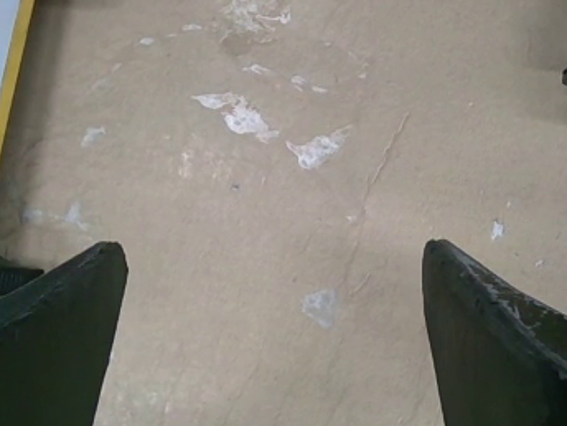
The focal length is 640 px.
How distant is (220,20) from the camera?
0.296m

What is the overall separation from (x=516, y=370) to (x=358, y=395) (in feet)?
0.702

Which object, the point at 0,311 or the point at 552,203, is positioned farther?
the point at 552,203

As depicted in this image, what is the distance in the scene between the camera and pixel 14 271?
0.285m

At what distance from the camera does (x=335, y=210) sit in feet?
0.955

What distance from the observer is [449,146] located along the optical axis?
0.283m

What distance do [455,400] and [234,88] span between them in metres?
0.206

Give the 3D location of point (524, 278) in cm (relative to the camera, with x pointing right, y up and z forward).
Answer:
(10.6, -2.8, 28.1)

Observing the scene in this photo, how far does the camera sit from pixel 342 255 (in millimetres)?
291

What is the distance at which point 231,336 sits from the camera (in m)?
0.299

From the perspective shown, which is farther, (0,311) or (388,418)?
(388,418)

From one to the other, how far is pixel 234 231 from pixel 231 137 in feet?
0.142

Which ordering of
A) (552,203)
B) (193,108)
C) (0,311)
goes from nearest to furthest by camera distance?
(0,311) < (552,203) < (193,108)

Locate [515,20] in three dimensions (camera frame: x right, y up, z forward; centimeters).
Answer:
(10.4, 8.6, 27.8)

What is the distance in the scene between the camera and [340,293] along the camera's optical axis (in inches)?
11.49

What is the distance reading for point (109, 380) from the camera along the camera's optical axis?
0.307 metres

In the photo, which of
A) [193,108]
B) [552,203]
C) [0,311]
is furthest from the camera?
[193,108]

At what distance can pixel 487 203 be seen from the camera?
0.926 ft

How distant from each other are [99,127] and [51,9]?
0.064m

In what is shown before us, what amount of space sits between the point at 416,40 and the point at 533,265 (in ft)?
0.368

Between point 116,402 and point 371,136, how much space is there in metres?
0.169

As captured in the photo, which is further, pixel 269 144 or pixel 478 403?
pixel 269 144

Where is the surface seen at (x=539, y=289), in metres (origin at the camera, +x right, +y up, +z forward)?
(0.112, -0.033, 0.280)
